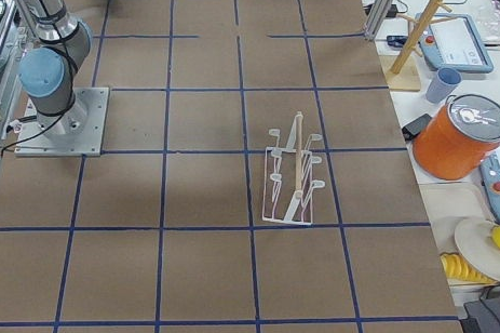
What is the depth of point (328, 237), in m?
1.046
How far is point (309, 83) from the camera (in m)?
1.307
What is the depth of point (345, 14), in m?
1.466
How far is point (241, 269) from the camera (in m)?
1.005
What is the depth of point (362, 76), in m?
1.316
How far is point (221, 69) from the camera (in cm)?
134.3
